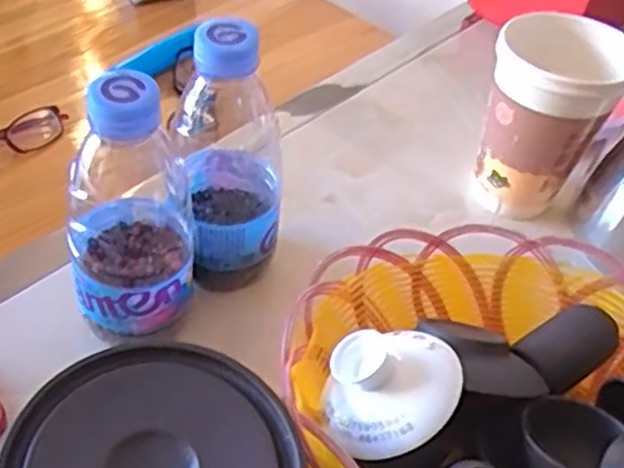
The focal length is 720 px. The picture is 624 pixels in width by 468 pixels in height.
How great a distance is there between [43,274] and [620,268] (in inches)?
12.59

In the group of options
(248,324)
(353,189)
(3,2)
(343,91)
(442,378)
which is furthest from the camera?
(3,2)

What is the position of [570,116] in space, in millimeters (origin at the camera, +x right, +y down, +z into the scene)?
(148, -69, 439)

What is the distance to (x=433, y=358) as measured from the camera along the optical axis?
1.065 ft

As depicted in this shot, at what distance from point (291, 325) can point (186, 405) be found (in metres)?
0.072

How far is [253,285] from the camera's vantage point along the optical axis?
44.2cm

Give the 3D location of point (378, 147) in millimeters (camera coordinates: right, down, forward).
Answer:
(49, -65, 552)

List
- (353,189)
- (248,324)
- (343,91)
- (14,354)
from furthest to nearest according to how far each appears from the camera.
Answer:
(343,91) > (353,189) > (248,324) > (14,354)

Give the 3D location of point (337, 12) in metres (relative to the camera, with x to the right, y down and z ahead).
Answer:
(0.029, -0.256, 0.834)

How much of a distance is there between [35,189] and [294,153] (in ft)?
0.750

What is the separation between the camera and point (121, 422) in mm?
282

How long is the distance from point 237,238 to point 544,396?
0.169 meters

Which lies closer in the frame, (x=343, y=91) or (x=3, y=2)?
(x=343, y=91)

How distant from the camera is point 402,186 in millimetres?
525

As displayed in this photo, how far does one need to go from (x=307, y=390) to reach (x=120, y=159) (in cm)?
24.2

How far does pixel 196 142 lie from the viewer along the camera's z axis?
0.382m

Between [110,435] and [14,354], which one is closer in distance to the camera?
[110,435]

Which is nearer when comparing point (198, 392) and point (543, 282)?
point (198, 392)

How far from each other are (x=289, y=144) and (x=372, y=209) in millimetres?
76

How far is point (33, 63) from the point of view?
0.731 metres

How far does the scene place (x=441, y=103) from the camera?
1.982 feet

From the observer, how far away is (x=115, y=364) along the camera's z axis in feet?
0.984

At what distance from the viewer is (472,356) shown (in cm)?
33.6
